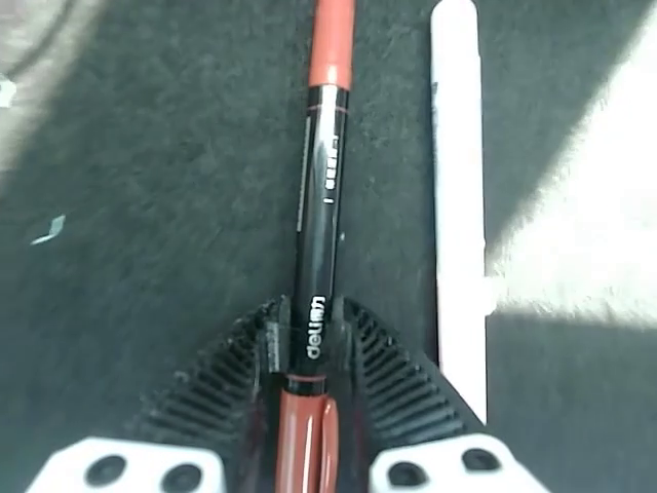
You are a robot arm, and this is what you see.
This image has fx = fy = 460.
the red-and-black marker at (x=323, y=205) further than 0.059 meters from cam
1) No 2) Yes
2
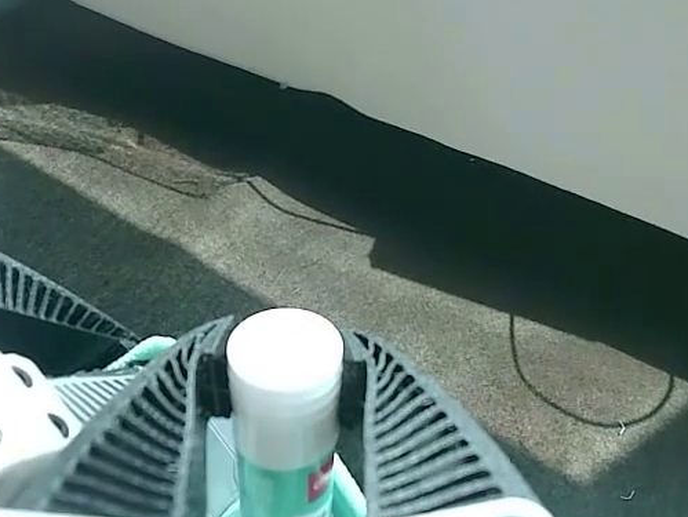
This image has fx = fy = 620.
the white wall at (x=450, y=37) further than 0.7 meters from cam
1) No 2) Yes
1
